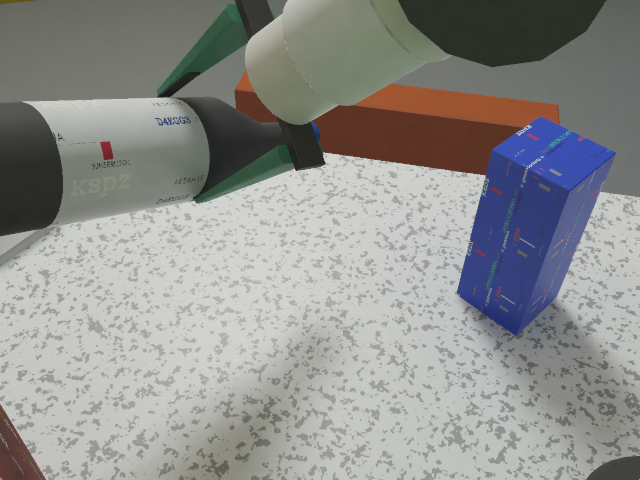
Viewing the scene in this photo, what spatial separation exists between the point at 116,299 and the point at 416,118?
1201 mm

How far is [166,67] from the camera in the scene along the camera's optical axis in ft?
7.941

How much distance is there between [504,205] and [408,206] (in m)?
0.206

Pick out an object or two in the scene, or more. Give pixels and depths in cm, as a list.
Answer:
- bottle (118, 156): 39.8 cm

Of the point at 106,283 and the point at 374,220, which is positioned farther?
the point at 374,220

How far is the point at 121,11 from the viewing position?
273.4 centimetres

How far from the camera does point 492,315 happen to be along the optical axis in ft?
2.052

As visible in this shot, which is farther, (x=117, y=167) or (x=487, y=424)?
(x=487, y=424)

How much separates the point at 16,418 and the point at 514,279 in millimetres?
441

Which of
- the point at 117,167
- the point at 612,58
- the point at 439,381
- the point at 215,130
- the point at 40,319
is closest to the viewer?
the point at 117,167

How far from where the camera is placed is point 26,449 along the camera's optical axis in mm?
469

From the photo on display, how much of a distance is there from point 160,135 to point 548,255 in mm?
326

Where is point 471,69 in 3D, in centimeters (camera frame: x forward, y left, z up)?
(244.5, -56.4, 63.5)

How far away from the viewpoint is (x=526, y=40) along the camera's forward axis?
273mm

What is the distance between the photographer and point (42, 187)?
1.194 feet

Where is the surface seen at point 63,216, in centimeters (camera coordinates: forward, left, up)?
(38.9, 15.2, 1.4)

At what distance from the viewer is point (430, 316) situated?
0.631m

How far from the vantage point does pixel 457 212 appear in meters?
0.739
